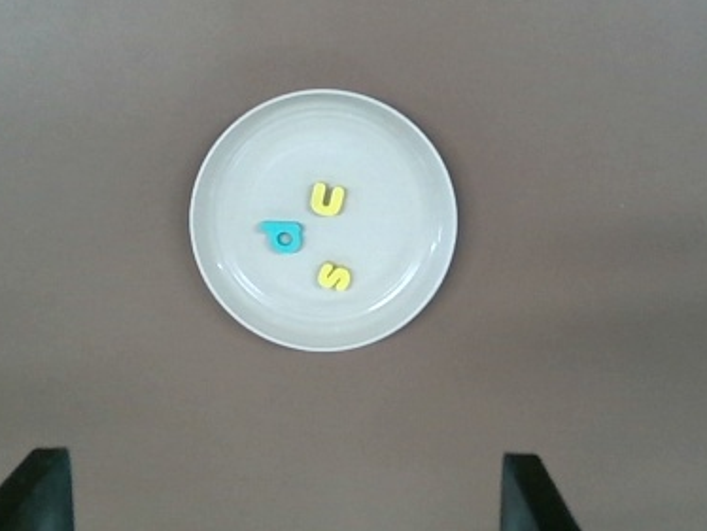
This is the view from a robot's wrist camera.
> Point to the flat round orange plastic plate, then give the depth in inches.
not visible
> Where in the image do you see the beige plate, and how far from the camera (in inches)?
(394,165), 21.8 inches
